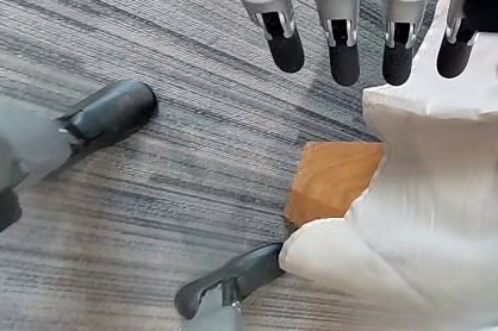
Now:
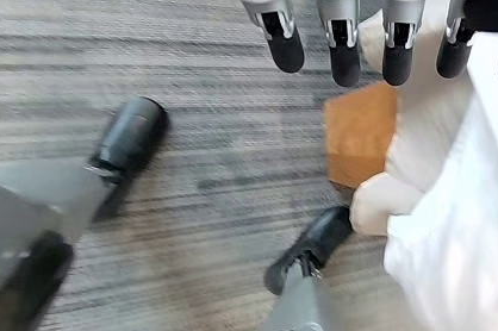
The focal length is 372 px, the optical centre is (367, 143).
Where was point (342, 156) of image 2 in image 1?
[305, 197]
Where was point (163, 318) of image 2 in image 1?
[52, 303]
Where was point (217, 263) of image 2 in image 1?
[135, 262]
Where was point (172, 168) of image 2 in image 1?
[133, 151]
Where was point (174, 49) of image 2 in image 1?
[187, 45]
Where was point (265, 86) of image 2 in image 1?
[257, 107]
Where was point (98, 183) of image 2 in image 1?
[62, 140]
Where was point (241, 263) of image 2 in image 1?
[159, 271]
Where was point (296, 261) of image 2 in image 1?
[218, 286]
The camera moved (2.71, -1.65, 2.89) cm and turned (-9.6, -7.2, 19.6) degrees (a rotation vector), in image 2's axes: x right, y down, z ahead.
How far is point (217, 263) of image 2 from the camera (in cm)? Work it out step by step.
In image 1: (135, 262)
Lens distortion: small
Without the rotation = (135, 262) rotated by (9.6, 7.2, -19.6) degrees = (241, 247)
Parallax in x = 241 - 217 = 24 px
Pixels from centre = 241 - 367 = -126 px
Depth = (focal length · move right - pixels from centre · move ahead) / parallax = (372 · 2.71 - (-126) · 2.89) / 24 = (1008.12 - (-364.14)) / 24 = 1372.26 / 24 = 57.2 cm
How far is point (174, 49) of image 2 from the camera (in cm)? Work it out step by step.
In image 1: (187, 45)
Lens distortion: small
Without the rotation = (187, 45) rotated by (9.6, 7.2, -19.6) degrees = (202, 43)
Parallax in x = 202 - 174 = 28 px
Pixels from centre = 202 - 367 = -165 px
Depth = (focal length · move right - pixels from centre · move ahead) / parallax = (372 · 2.71 - (-165) · 2.89) / 28 = (1008.12 - (-476.85)) / 28 = 1484.97 / 28 = 53.0 cm
